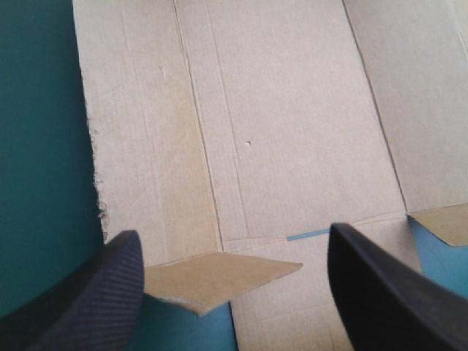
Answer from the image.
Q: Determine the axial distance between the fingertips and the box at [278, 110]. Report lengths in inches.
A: Approximately 9.5 in.
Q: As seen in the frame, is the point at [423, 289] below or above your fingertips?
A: In the frame, the point at [423, 289] is below the fingertips.
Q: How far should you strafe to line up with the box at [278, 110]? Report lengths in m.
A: Around 0.046 m right.
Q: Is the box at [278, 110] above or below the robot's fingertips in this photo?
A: The box at [278, 110] appears above the robot's fingertips in the photo.
